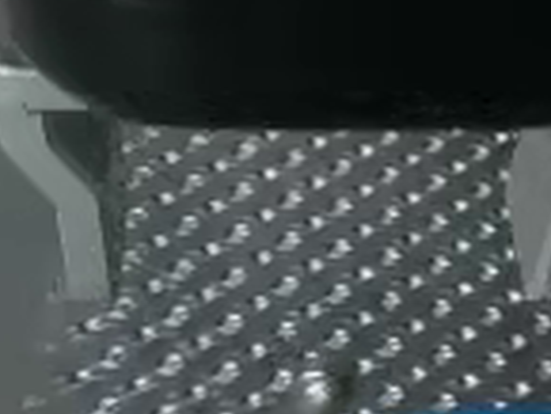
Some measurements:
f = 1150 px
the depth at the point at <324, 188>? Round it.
46 centimetres

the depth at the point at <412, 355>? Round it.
43 centimetres

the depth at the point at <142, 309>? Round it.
41 centimetres

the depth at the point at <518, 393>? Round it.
43 centimetres

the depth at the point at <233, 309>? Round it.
42 centimetres

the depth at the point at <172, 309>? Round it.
42 centimetres

